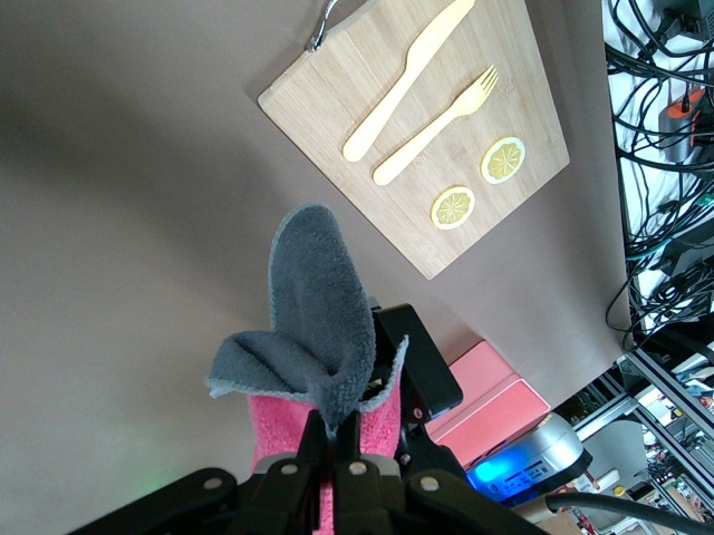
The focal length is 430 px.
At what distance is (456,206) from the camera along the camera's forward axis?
536 mm

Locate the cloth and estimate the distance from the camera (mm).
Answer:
(318, 323), 183 mm

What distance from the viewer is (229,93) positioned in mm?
351

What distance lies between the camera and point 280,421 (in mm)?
171

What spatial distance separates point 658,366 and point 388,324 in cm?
118.1

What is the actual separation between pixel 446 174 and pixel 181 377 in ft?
1.335

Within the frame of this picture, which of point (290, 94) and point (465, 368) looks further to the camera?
point (465, 368)

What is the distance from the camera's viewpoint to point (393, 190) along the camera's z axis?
0.478m

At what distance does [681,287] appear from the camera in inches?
39.23

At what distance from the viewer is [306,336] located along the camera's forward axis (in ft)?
0.611

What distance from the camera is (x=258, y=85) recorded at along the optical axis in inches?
14.02

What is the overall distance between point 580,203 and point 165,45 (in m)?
0.589

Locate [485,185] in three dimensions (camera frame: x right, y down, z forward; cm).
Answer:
(15.5, -10.7, 53.3)

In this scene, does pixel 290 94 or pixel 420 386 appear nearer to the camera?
pixel 420 386

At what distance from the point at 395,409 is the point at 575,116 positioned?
499 millimetres

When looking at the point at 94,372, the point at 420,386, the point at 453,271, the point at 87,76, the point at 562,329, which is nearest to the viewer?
the point at 420,386

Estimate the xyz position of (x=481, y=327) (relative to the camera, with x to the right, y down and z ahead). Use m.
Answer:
(0.215, 0.098, 0.768)

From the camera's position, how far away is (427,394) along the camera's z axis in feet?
0.865
